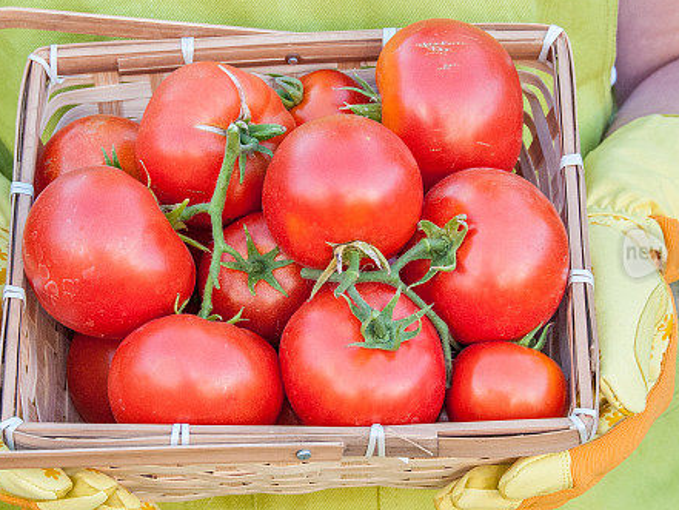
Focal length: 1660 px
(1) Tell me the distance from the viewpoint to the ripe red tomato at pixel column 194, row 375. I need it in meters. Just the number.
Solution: 0.695
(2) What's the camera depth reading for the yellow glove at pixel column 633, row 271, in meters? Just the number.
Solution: 0.774
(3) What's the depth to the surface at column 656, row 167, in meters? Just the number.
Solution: 0.811
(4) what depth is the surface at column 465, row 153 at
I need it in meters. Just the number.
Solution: 0.761
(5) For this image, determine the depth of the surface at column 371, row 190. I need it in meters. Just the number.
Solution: 0.703
